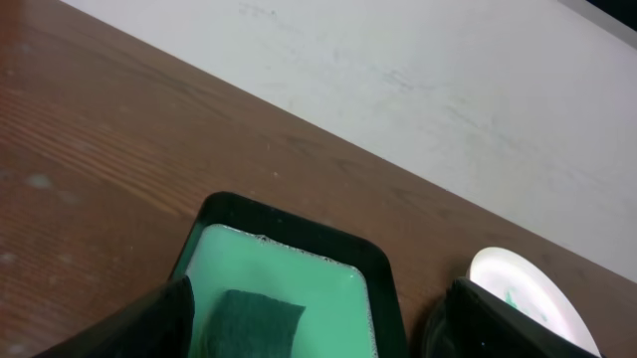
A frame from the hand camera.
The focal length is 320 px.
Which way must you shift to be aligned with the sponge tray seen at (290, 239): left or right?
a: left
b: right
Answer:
a
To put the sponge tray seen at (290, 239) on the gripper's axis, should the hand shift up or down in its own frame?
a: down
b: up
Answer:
a
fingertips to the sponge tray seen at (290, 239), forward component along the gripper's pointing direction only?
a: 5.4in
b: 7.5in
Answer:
b
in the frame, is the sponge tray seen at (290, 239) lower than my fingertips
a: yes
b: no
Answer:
b
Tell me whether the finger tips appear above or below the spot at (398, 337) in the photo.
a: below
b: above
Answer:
b
